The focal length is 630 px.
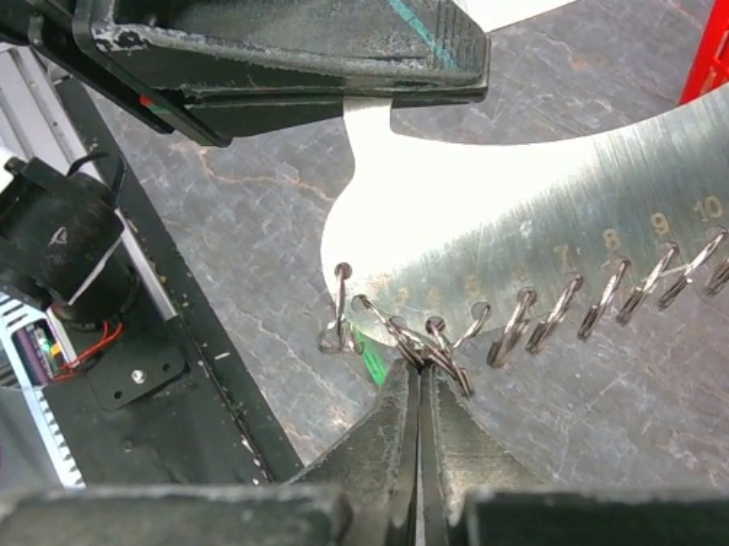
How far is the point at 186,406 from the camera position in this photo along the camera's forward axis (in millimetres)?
495

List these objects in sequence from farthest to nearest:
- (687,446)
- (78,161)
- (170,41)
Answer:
(78,161) > (687,446) > (170,41)

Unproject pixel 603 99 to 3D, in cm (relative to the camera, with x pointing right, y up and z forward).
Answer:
(24.1, 17.5, 61.3)

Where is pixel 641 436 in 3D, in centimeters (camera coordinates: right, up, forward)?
(21.5, -12.7, 46.1)

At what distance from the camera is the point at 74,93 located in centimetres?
65.5

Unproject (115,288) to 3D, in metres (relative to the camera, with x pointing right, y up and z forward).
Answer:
(-0.190, -0.013, 0.502)

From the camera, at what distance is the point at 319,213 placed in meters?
0.571

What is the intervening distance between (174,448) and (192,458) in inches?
0.63

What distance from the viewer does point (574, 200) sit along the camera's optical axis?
0.455ft

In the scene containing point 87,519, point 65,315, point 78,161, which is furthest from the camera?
point 78,161

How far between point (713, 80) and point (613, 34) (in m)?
0.188

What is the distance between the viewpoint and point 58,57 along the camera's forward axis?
0.153 meters

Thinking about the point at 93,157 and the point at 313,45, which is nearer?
the point at 313,45

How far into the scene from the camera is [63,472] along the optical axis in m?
0.478

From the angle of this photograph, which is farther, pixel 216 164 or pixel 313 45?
pixel 216 164

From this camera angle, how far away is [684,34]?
2.124 feet

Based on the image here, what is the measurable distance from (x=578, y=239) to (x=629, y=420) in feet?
1.269

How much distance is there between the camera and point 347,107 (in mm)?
151

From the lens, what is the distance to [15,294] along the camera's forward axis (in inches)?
17.31

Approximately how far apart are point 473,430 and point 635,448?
0.422 m

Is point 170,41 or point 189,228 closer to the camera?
point 170,41

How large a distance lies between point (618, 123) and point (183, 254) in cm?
42.7

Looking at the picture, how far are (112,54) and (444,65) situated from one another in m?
0.074
